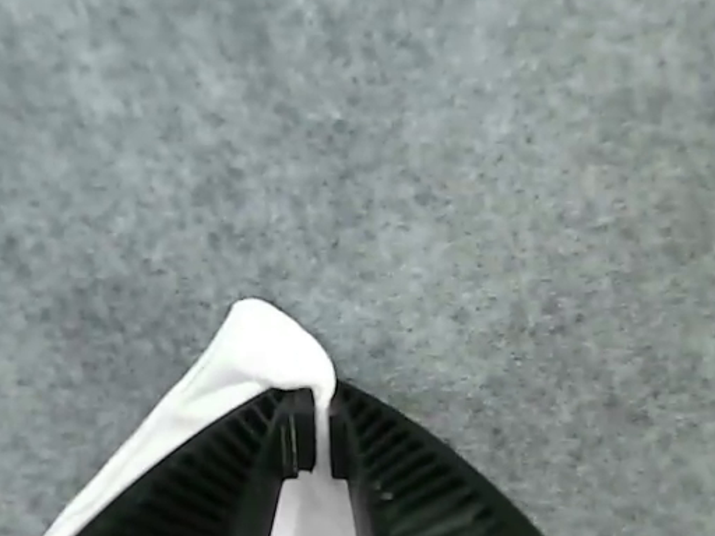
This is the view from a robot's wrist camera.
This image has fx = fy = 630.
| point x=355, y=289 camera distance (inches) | 4 |
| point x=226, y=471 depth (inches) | 4 |
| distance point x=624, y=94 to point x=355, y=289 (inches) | 2 |
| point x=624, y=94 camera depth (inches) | 4 |
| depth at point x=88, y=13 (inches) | 4 |
